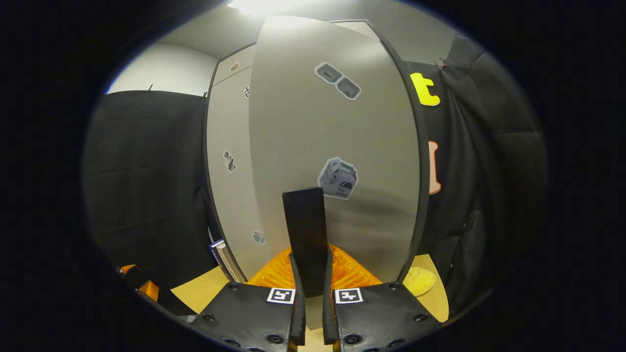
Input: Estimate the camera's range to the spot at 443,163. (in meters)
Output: The depth is 0.153 meters.
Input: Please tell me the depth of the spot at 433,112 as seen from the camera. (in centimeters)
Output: Around 14.8 centimeters.
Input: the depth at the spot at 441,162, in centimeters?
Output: The depth is 15.4 centimeters.
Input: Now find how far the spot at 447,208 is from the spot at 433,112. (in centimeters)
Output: About 15.0 centimeters apart.
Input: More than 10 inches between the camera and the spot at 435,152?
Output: no
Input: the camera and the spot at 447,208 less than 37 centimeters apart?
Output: yes
